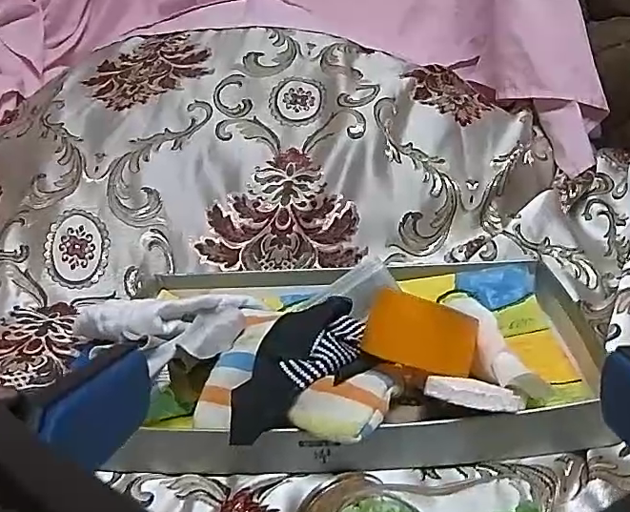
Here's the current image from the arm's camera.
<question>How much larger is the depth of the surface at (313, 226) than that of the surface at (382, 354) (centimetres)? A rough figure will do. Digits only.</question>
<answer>30</answer>
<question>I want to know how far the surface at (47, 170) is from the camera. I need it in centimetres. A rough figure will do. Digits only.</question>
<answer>69</answer>
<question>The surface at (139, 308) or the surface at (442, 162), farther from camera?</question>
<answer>surface at (442, 162)</answer>
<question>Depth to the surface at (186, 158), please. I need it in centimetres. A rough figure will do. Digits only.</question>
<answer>71</answer>
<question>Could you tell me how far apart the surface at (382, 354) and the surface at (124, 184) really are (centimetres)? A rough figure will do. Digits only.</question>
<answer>39</answer>
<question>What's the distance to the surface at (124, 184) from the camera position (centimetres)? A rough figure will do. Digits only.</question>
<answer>68</answer>
